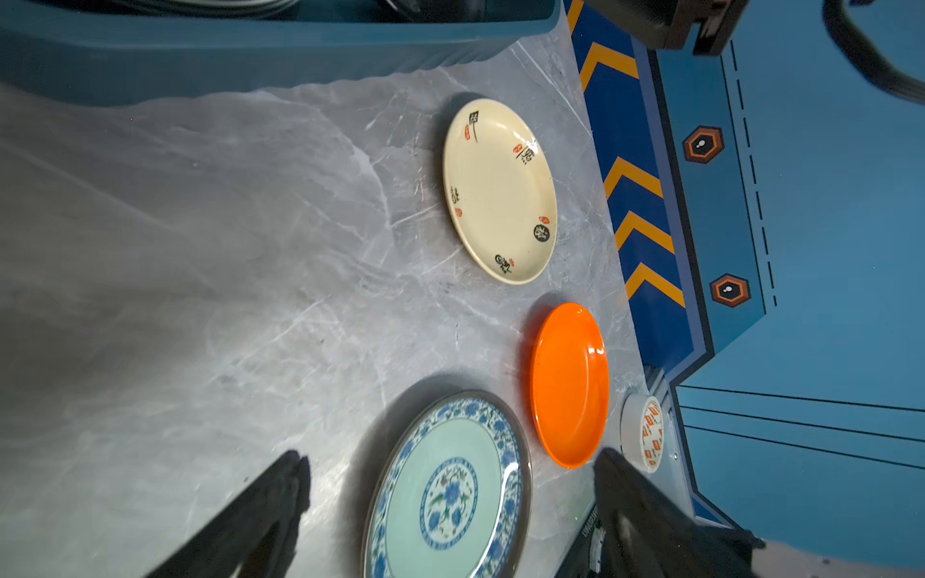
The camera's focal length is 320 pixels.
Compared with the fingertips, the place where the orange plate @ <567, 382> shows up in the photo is higher.
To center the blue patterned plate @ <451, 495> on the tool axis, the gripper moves 0.2 centimetres to the right and 14.3 centimetres down.
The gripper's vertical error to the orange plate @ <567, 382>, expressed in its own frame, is 15.4 centimetres down.
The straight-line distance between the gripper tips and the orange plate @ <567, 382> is 28.2 centimetres.
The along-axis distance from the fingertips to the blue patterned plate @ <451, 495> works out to 8.2 centimetres.
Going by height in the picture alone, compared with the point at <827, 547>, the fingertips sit higher.
